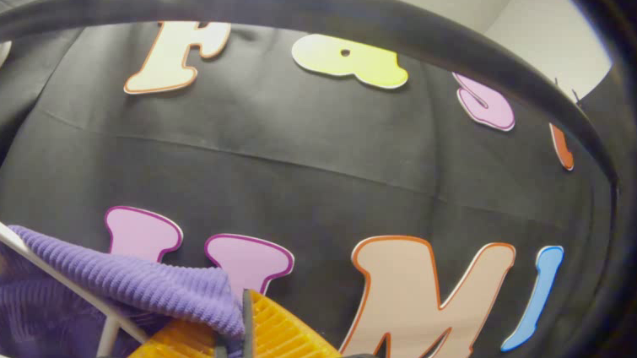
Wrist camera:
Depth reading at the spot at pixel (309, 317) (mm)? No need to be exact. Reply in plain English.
It's roughly 327 mm from the lens.
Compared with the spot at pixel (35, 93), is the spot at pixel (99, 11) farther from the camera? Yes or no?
no
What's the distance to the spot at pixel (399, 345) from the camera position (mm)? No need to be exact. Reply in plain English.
Roughly 318 mm from the viewpoint.
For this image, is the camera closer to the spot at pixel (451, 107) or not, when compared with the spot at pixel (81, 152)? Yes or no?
no
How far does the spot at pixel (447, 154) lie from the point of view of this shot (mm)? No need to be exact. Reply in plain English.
Around 445 mm.
